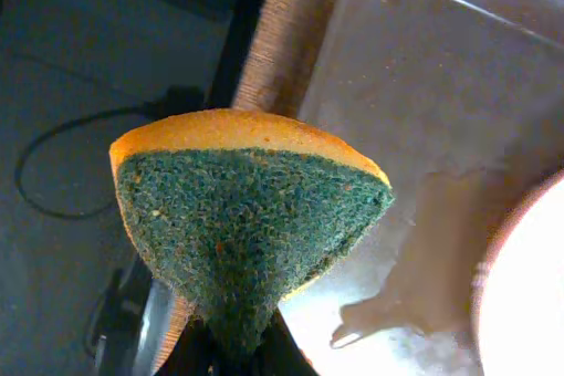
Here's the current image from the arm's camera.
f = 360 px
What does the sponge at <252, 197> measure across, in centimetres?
4.9 centimetres
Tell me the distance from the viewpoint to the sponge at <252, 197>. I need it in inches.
2.8 inches
